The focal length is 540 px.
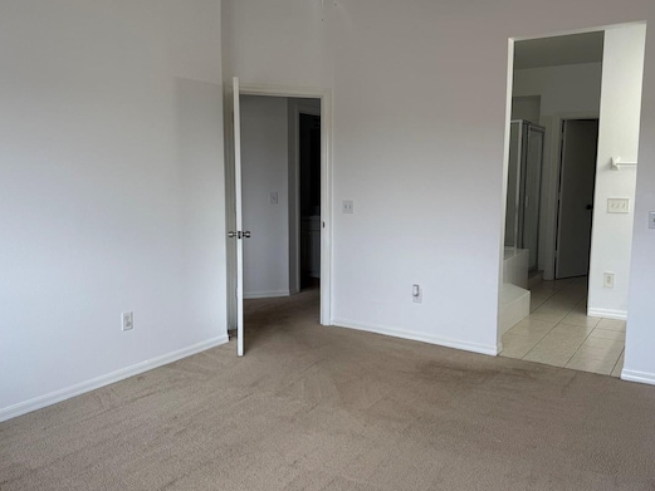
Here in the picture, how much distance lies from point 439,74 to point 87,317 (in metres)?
2.80

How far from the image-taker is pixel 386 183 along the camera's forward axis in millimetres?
4130

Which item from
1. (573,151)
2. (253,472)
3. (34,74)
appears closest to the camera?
(253,472)

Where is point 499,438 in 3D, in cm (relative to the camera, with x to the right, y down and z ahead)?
(84, 94, 259)

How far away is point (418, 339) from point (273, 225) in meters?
2.08

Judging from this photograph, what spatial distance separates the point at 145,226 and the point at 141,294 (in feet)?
1.41

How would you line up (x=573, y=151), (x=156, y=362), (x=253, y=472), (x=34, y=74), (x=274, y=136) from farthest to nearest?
(x=573, y=151)
(x=274, y=136)
(x=156, y=362)
(x=34, y=74)
(x=253, y=472)

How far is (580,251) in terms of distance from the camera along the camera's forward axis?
6.69 metres

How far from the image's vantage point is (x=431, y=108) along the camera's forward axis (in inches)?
152

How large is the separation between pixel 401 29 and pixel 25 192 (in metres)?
2.71

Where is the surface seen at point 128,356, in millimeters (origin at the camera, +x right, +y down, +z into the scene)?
(-1237, 690, 3422)

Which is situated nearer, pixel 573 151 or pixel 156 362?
pixel 156 362

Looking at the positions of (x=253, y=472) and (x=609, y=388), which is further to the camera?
(x=609, y=388)

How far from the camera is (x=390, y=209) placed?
13.6ft

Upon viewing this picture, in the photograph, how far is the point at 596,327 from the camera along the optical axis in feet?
14.7

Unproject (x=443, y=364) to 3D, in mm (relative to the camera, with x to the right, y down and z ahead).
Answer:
(782, 805, 3605)

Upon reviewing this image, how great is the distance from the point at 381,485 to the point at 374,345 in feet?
5.91

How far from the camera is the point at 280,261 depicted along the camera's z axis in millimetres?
5580

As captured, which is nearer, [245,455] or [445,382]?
[245,455]

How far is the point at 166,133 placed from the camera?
11.5 ft

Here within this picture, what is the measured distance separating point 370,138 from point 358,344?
159 cm

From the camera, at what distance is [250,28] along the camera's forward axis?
407 cm

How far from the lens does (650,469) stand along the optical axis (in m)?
2.31
